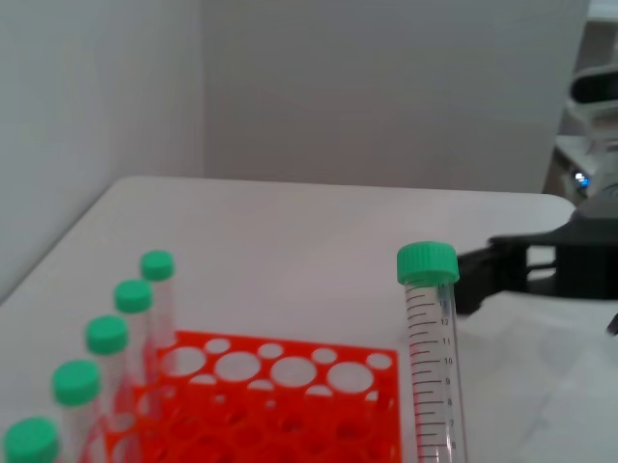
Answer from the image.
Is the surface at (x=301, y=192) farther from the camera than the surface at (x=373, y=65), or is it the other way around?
surface at (x=373, y=65)
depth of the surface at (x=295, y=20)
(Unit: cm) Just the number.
110.0
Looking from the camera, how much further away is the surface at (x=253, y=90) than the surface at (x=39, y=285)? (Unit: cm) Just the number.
56.8
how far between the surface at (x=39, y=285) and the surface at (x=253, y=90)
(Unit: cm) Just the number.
68.2
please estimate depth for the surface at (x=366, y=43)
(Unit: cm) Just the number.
110.7
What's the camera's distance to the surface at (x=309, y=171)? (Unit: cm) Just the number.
123.5
